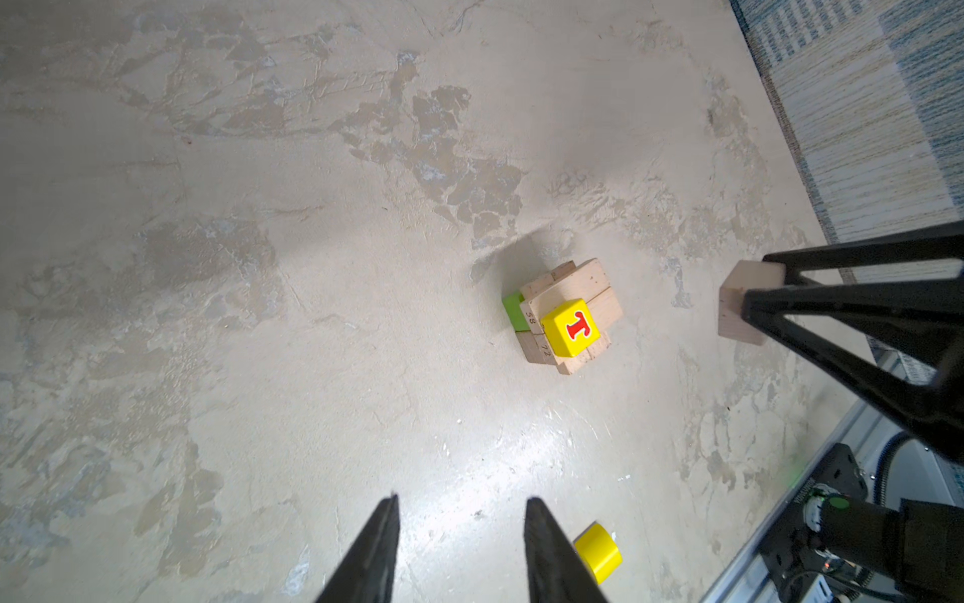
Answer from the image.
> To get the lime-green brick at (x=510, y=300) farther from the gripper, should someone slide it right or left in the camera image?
right
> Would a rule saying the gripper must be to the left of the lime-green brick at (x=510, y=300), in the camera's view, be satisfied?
yes
